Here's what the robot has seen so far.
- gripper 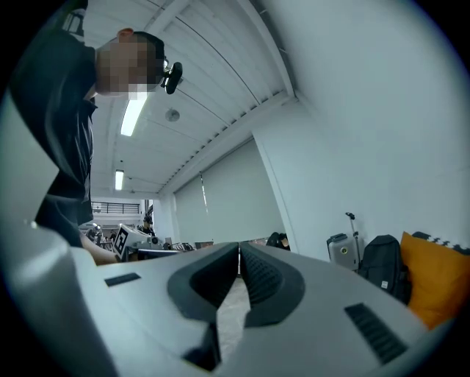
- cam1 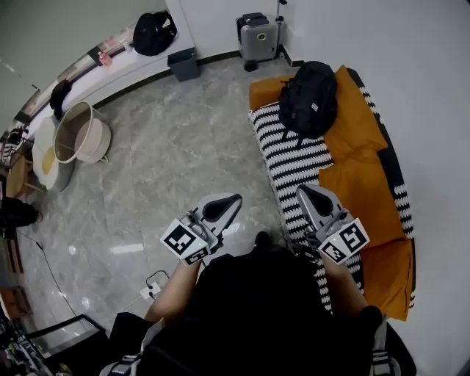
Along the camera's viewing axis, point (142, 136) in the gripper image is 1.6 metres out.
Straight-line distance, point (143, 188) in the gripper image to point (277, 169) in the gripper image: 4.1 metres.
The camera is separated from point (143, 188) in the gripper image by 3.1 metres.
